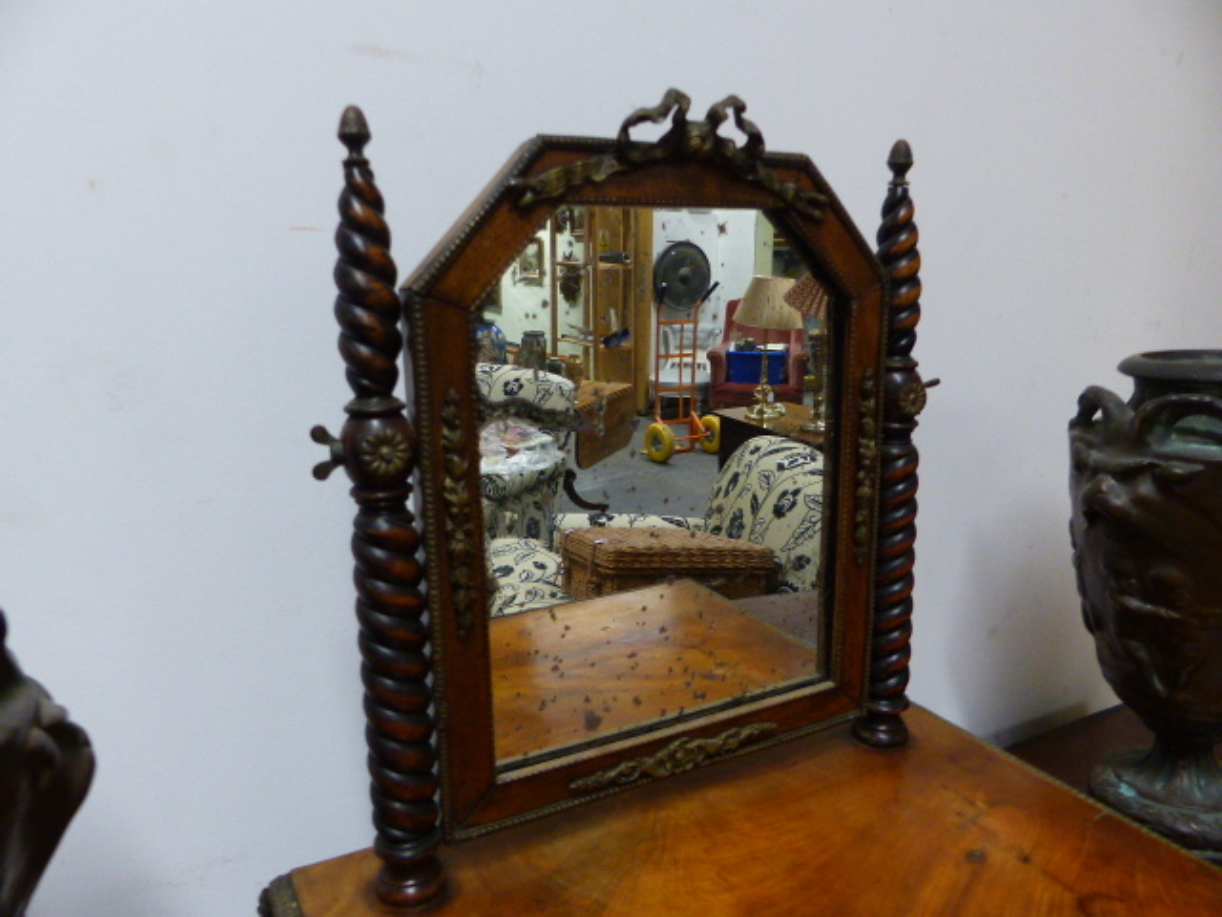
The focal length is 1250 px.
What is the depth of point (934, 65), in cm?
118.0
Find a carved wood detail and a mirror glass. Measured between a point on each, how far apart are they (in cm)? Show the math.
Carved wood detail: pixel (386, 543), depth ≈ 80.9 cm
Mirror glass: pixel (676, 518), depth ≈ 100.2 cm
Gap in the image plane ≈ 19.9 cm
Depth gap = 100.2 − 80.9 = 19.3 cm
Total distance = √(gap in the image plane² + depth gap²) = √(19.9² + 19.3²) = 27.7 cm
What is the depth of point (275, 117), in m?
0.901
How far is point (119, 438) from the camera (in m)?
0.899
